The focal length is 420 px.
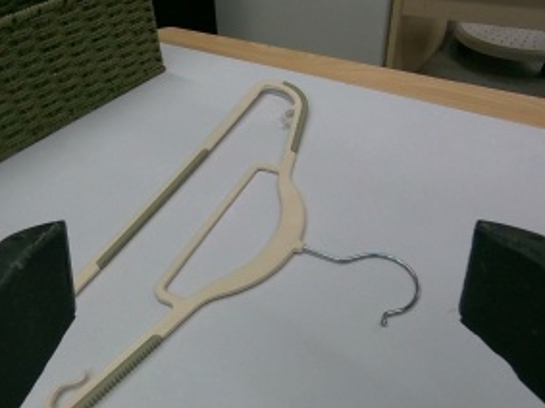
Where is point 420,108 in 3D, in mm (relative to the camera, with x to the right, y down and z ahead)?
(140, -91, 419)

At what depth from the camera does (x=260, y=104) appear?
0.44m

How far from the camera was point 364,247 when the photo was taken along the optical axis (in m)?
0.29

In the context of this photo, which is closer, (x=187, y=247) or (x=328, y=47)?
(x=187, y=247)

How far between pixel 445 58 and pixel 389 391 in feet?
6.27

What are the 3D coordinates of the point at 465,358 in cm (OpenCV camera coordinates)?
(10.0, 8.2, 23.0)

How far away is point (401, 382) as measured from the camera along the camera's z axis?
0.726 feet

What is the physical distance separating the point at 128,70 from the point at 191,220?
0.836ft

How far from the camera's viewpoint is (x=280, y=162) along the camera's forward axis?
0.36 meters

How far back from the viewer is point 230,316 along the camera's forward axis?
0.25 m

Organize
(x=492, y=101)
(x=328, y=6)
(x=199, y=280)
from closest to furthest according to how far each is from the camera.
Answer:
(x=199, y=280) → (x=492, y=101) → (x=328, y=6)

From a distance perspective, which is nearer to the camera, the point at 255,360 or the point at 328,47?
the point at 255,360

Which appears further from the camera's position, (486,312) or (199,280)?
(199,280)

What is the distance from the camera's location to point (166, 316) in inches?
9.84

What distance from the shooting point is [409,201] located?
0.32 meters

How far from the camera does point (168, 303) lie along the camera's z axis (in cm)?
25.9

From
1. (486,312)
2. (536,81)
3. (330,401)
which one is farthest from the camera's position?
(536,81)

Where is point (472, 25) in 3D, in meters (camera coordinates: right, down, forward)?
(0.801, -0.719, 1.784)

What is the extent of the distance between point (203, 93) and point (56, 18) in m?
0.17

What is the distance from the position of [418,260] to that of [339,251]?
0.05 meters

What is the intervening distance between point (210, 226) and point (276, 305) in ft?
0.28

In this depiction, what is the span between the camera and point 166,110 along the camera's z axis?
1.470 ft

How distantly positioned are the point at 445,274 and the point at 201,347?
157 millimetres
